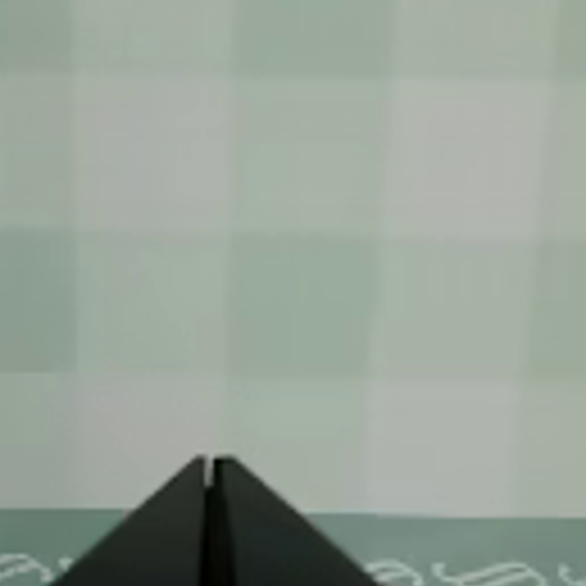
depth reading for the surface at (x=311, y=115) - 29cm
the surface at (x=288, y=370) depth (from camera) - 31cm
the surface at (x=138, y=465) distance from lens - 31cm
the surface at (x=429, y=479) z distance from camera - 32cm
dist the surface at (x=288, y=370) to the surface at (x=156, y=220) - 6cm
